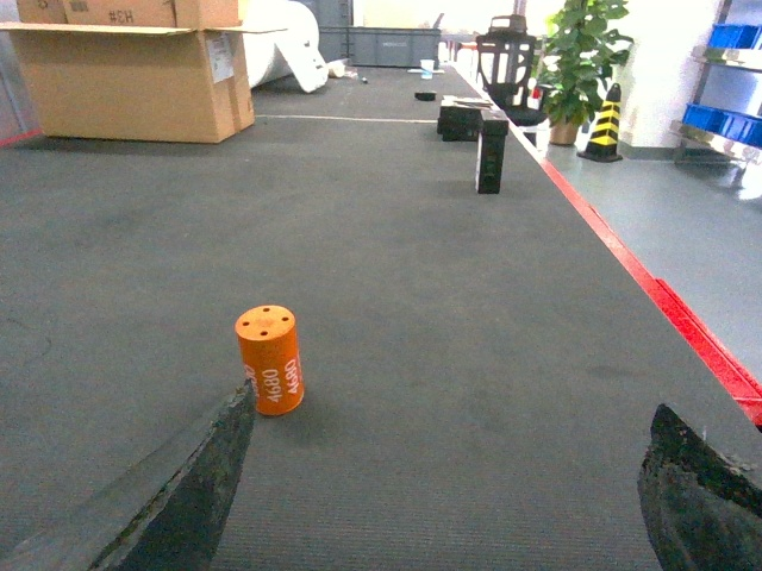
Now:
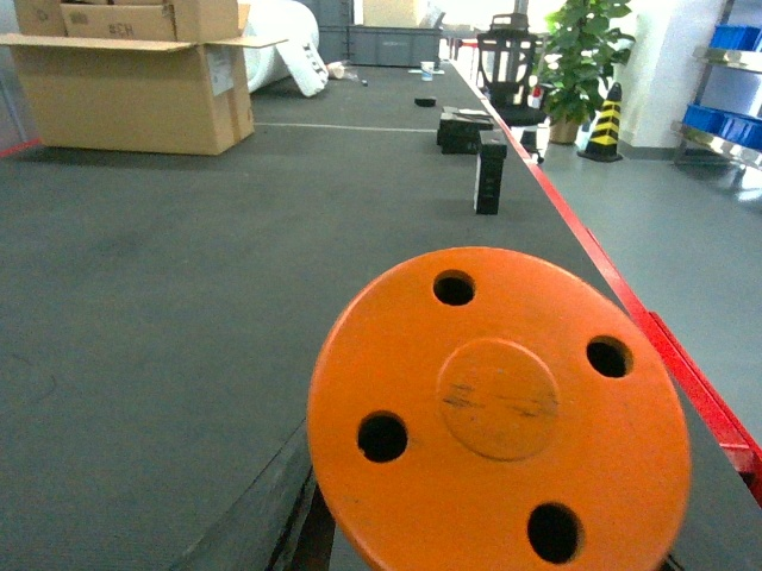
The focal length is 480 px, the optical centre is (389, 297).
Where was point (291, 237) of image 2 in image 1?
[291, 214]
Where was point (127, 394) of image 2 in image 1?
[124, 353]
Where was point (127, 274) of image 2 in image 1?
[126, 247]
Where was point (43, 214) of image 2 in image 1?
[42, 195]
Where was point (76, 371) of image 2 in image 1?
[72, 333]
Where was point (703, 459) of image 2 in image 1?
[716, 411]
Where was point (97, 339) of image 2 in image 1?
[94, 305]
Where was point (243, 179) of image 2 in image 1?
[243, 163]
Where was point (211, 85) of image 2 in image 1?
[211, 71]
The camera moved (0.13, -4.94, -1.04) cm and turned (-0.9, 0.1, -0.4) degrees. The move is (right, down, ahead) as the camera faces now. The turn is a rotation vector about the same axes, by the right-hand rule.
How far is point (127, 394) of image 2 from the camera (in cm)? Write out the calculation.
Same point in image 1: (124, 353)
Lens distortion: small
Without the rotation = (124, 353) rotated by (0.9, -0.1, 0.4) degrees = (123, 344)
Shift in y = 344 - 394 = -50 px
Pixels from centre = 344 - 297 = 47 px
Depth = (focal length * move down - pixels from centre * move ahead) / shift = (480 * (-4.94) - 47 * (-1.04)) / (-50) = (-2371.2 - (-48.88)) / (-50) = -2322.32 / (-50) = 46.4 cm
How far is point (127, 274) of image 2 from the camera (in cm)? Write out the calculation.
Same point in image 1: (126, 247)
Lens distortion: small
Without the rotation = (126, 247) rotated by (0.9, -0.1, 0.4) degrees = (125, 237)
Shift in y = 237 - 274 = -37 px
Pixels from centre = 237 - 297 = -60 px
Depth = (focal length * move down - pixels from centre * move ahead) / shift = (480 * (-4.94) - (-60) * (-1.04)) / (-37) = (-2371.2 - 62.4) / (-37) = -2433.6 / (-37) = 65.8 cm
